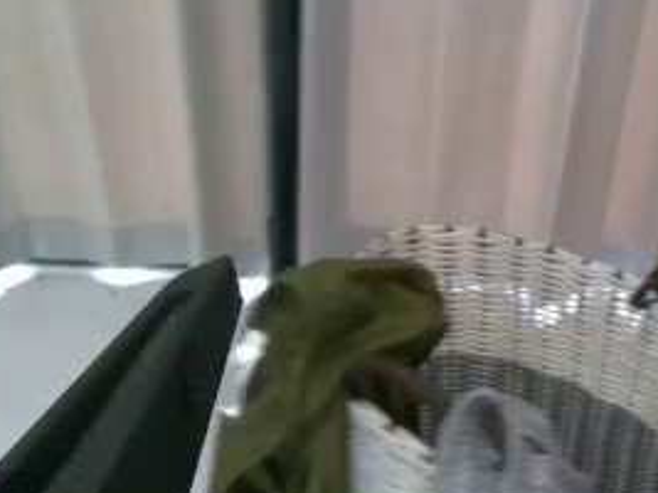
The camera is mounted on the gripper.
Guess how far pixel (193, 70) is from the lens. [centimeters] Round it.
132 centimeters
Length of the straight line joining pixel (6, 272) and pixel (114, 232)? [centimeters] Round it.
20 centimeters
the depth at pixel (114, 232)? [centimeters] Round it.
153 centimeters
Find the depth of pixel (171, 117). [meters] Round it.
1.42 meters
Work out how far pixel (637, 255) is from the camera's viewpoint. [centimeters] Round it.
143 centimeters
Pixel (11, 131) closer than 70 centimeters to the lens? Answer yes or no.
No
